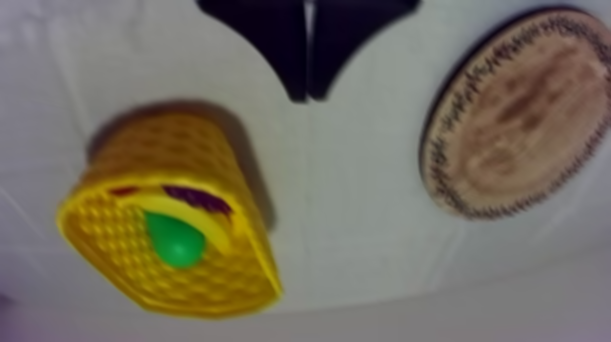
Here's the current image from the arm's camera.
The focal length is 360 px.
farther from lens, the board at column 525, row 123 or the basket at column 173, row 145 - The board
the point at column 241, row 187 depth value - 27.7 centimetres
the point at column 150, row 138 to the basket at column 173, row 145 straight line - 2.3 centimetres
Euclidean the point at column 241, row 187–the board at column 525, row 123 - 31.7 centimetres
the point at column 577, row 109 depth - 32.9 centimetres
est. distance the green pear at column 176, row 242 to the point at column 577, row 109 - 50.0 centimetres
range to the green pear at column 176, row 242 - 36.1 centimetres
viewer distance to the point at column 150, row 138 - 26.4 centimetres
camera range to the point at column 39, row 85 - 26.4 centimetres
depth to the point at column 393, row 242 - 47.2 centimetres
